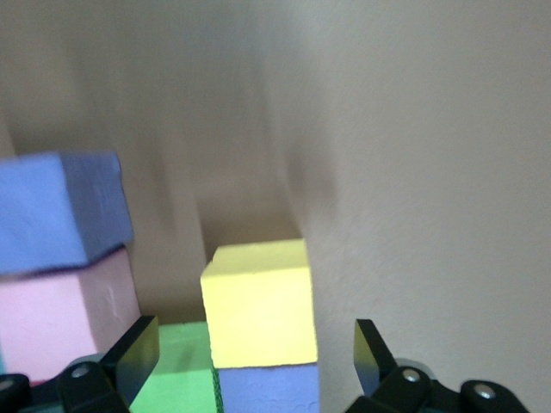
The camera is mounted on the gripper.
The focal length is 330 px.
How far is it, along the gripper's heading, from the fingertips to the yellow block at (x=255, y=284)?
about 1.0 cm

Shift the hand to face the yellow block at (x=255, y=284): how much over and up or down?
left by 0.2 cm and up by 2.3 cm

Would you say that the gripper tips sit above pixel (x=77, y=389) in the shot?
yes

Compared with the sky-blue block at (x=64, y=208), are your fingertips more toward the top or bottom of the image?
bottom

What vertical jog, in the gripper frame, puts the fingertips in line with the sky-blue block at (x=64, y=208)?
up by 6.2 cm

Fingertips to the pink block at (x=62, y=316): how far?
about 11.6 cm

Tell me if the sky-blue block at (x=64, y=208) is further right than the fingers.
no

